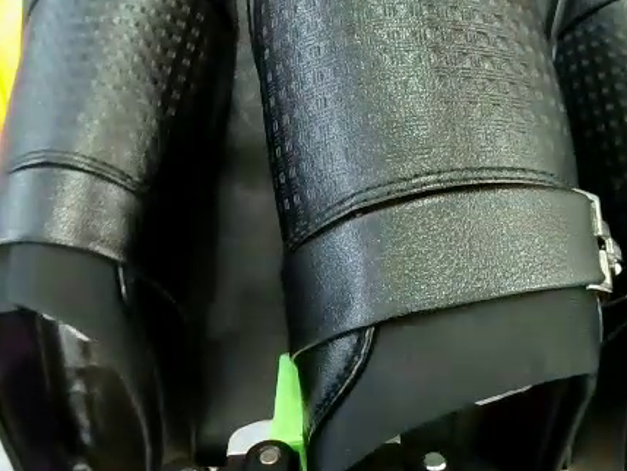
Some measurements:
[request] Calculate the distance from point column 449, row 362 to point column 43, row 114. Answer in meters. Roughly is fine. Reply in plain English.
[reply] About 0.13 m apart.
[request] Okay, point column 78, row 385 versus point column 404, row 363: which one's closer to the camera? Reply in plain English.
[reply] Point column 404, row 363 is nearer the lens.
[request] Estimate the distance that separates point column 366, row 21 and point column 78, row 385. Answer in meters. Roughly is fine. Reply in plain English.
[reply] I'd say 0.17 m.
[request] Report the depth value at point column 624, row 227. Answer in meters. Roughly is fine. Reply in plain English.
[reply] About 0.15 m.
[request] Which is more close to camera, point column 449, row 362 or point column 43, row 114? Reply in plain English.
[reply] I'd say point column 449, row 362.
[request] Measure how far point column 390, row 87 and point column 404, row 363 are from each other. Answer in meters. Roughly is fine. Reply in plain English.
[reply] I'd say 0.05 m.
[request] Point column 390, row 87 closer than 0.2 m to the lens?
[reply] yep
